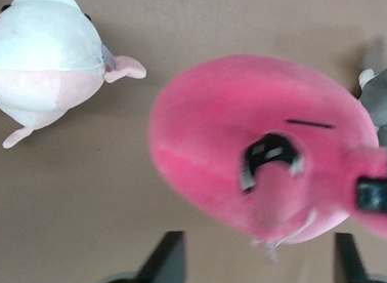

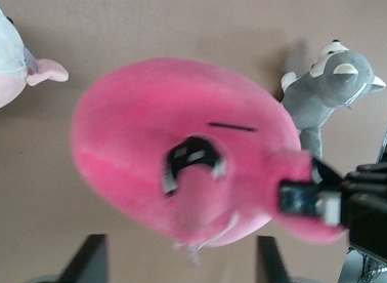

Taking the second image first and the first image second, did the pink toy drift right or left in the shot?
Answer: Right.
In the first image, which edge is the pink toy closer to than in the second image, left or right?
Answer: Right.
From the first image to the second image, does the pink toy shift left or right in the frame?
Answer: Left.
